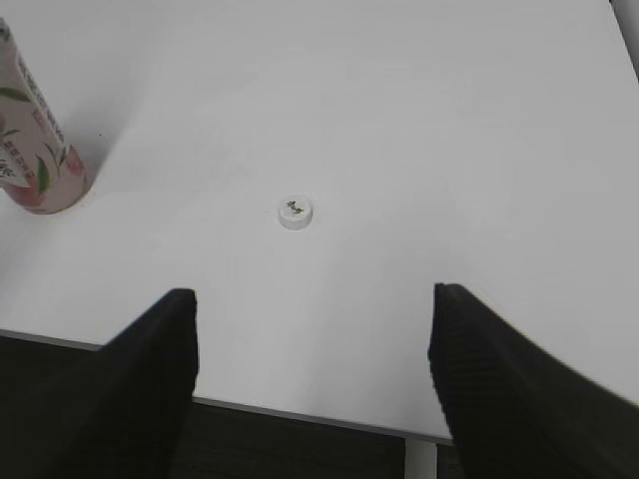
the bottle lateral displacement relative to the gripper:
Left 20.7 cm
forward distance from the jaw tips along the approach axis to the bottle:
27.0 cm
